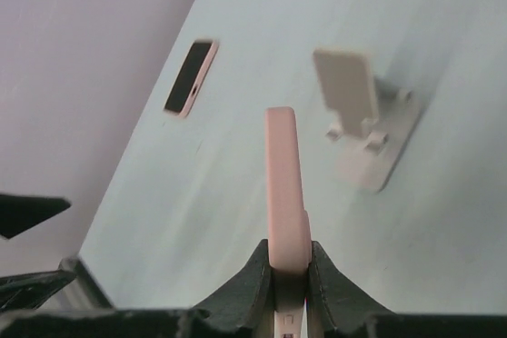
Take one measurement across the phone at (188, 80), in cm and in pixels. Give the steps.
True size ≈ 14.7 cm
Endpoints: (174, 114), (207, 39)
Size in the image = √((207 − 174)² + (114 − 39)²) = 82 px
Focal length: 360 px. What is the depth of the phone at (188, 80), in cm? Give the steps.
Distance from the camera = focal length × true size ÷ size in the image = 360 × 14.7 ÷ 82 = 64.5 cm
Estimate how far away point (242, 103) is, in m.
0.543
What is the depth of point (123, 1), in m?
0.688
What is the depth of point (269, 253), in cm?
11.5
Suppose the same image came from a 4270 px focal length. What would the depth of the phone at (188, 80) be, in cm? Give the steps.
Distance from the camera = focal length × true size ÷ size in the image = 4270 × 14.7 ÷ 82 = 765.5 cm
